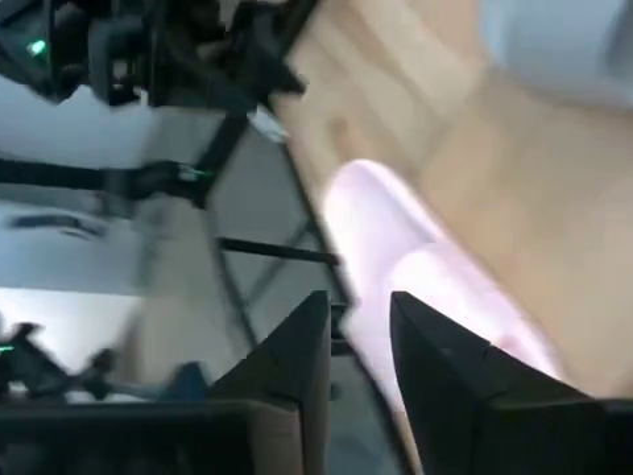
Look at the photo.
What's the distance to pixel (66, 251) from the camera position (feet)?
11.8
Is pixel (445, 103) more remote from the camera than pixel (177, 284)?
No
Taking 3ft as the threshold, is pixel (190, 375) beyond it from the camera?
Yes
